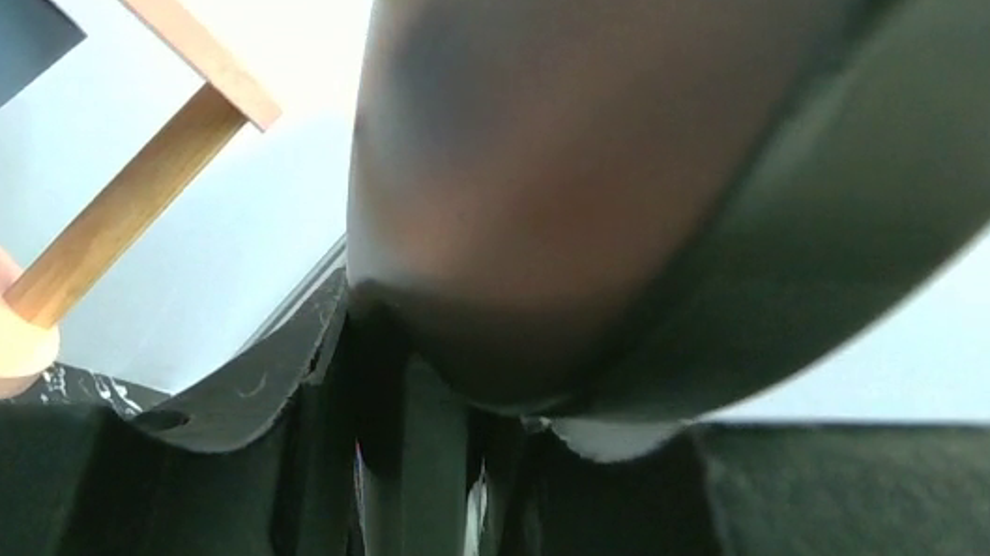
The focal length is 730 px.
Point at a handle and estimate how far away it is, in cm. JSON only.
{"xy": [184, 146], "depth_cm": 37.2}
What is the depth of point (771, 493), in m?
0.035
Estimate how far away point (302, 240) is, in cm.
103.4
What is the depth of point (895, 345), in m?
0.633
